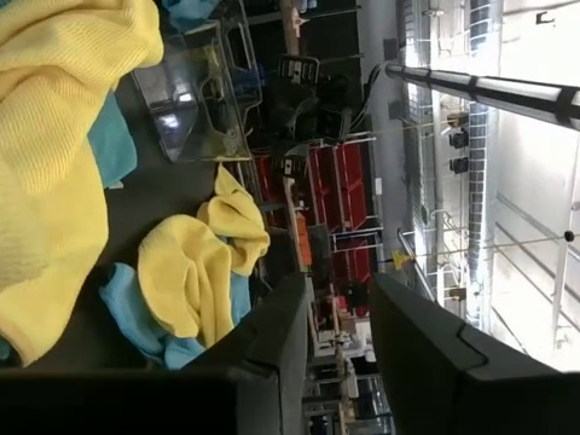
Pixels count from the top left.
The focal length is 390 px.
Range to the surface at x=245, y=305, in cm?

About 67.3 cm.

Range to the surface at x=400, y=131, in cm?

About 475.2 cm.

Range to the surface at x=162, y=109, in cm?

About 46.1 cm.

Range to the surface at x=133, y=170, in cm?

About 40.4 cm.

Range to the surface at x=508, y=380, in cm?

About 4.9 cm.

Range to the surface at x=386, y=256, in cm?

About 505.4 cm.

